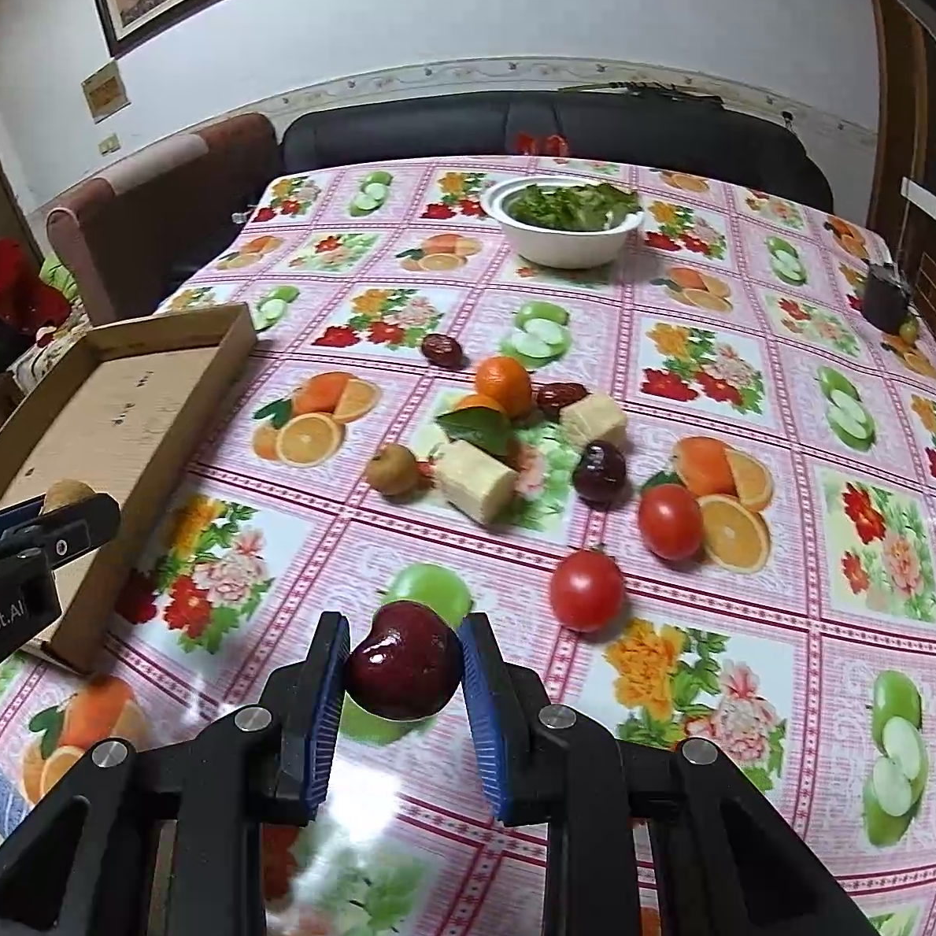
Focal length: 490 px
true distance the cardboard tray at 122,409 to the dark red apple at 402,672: 36 cm.
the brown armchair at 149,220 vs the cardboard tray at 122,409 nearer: The cardboard tray.
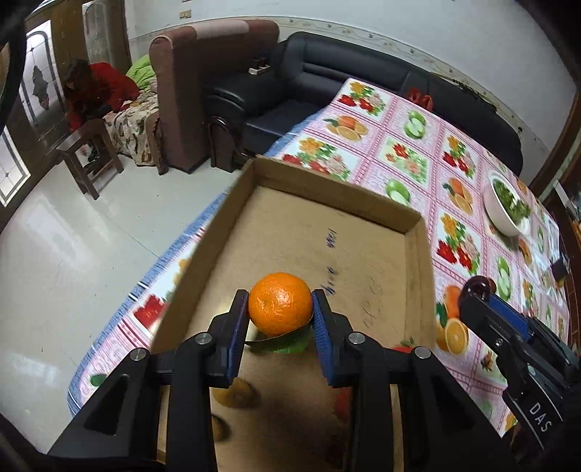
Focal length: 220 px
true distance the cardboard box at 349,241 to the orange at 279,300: 15 cm.
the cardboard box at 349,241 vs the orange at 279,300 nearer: The orange.
